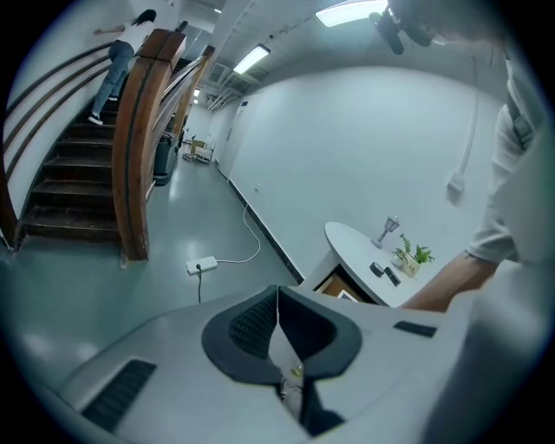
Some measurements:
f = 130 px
- How far does the point at (362,175) lie from the point of view of this shot?
A) 0.09 meters
B) 0.18 meters
C) 0.38 meters
D) 0.82 meters
- D)
- closer one? the white power strip at pixel (202,263) / the point at (317,147)
A) the point at (317,147)
B) the white power strip at pixel (202,263)
- B)
- Find the depth of the point at (213,230).
A) 1.30 meters
B) 0.74 meters
C) 2.30 meters
- A)
- Verify: the point at (300,134) has smaller depth from the camera than the point at (360,277).
A) Yes
B) No
- B)
- From where the camera stands, is the point at (213,233) or the point at (189,273) closer?
A) the point at (189,273)
B) the point at (213,233)
- A)
- Next, the distance between the point at (213,233) and the white power strip at pixel (202,263).
A) 0.92 meters
B) 0.42 meters
- B)
